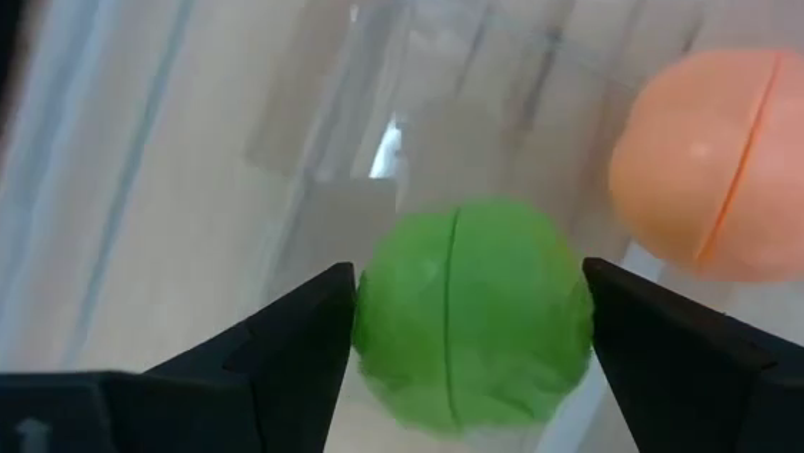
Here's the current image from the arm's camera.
Is the round green fruit at (471, 313) or the peach-coloured ball at (736, 165) nearer my end effector?
Answer:
The round green fruit
